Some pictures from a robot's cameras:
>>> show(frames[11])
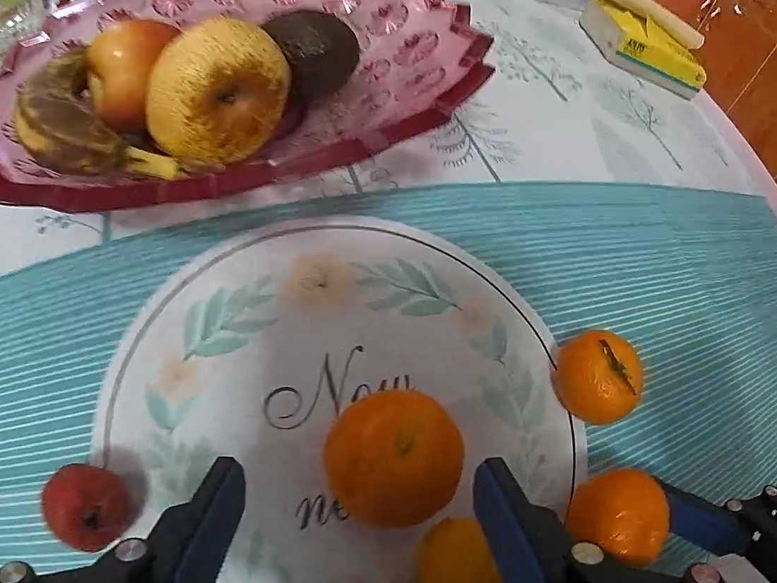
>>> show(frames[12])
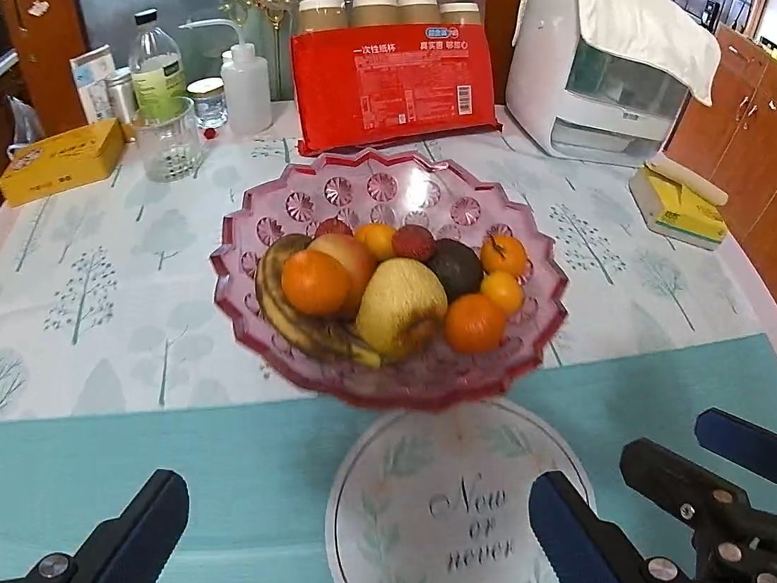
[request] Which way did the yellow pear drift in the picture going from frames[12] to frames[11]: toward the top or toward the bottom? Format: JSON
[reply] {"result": "toward the top"}
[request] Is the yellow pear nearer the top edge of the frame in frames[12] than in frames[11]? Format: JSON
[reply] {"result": "no"}
